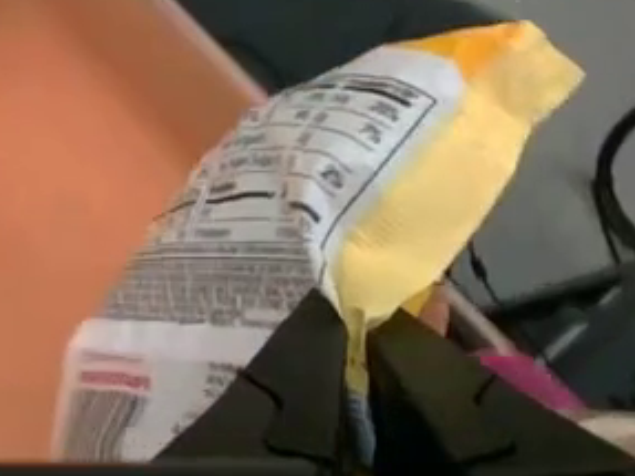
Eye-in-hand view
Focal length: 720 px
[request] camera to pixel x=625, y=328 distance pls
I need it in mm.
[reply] 601
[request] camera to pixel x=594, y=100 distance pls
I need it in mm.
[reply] 1337
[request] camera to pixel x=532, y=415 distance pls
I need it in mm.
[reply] 68
